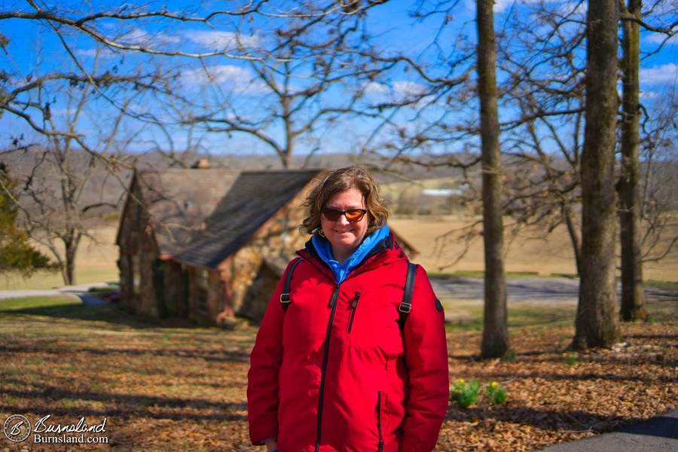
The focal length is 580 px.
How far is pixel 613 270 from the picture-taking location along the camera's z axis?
7.40 metres

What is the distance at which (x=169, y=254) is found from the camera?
66.2 feet

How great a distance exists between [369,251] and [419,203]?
214 feet

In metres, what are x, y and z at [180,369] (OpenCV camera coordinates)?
(-2.55, 2.31, 9.30)

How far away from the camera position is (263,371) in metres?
2.80

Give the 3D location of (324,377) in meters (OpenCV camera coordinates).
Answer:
(-0.06, 0.66, 2.53)

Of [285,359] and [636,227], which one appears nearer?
[285,359]

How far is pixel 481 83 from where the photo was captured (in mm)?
8586

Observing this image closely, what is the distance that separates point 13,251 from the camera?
7.74m

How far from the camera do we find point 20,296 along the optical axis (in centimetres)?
849

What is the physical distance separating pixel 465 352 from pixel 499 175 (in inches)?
141

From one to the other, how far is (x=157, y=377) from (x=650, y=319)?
27.0 ft

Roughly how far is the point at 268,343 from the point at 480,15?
716 centimetres

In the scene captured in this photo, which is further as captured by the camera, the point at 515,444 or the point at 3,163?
the point at 3,163

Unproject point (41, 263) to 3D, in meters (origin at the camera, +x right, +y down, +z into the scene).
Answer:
(-4.43, 0.55, 8.59)

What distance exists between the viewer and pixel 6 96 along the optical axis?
658cm

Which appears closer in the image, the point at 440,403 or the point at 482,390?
the point at 440,403

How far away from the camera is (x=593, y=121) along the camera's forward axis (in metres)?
7.54

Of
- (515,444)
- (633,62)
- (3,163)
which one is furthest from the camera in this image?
(633,62)

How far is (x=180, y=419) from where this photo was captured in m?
6.09

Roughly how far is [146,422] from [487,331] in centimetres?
529

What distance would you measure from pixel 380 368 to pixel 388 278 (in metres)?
0.41

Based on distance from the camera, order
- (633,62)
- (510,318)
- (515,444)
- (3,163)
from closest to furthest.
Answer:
(515,444), (3,163), (633,62), (510,318)
